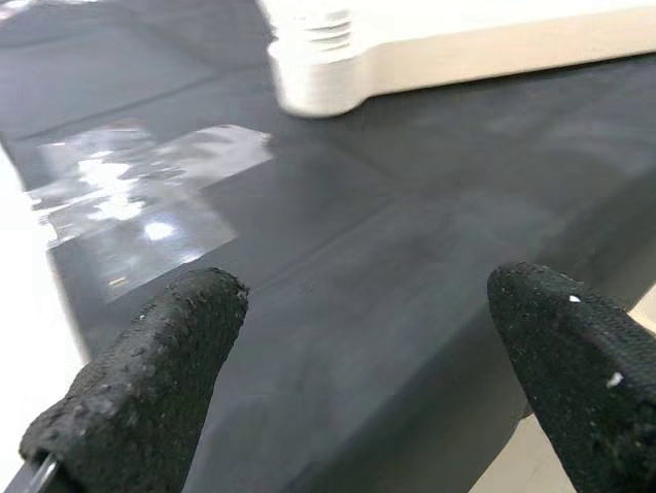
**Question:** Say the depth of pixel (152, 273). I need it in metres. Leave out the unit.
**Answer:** 0.190

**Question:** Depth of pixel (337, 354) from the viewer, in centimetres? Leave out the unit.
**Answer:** 15.8

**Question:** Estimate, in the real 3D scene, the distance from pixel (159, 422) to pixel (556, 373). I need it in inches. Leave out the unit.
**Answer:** 2.7

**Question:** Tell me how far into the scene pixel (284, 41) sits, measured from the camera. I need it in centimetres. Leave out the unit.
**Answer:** 25.9

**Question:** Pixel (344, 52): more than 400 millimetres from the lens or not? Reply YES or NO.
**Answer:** NO

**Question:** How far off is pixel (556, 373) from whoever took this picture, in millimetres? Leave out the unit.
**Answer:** 75

